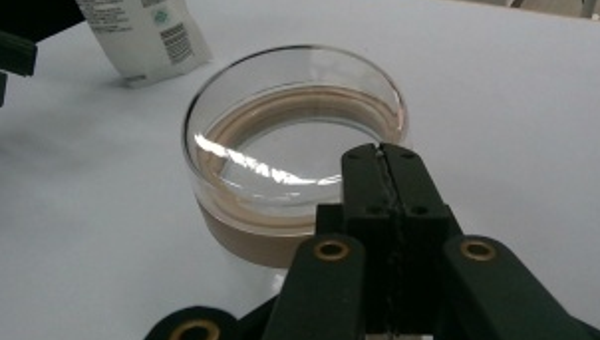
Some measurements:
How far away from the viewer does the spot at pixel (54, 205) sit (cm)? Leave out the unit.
30.0
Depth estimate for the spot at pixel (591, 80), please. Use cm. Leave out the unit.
30.5
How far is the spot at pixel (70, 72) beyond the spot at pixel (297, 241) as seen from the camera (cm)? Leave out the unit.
32.4
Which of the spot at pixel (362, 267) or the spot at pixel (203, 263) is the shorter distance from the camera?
spot at pixel (362, 267)
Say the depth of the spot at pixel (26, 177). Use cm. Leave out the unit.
32.7
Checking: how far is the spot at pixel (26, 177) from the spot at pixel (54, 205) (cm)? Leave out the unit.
4.7
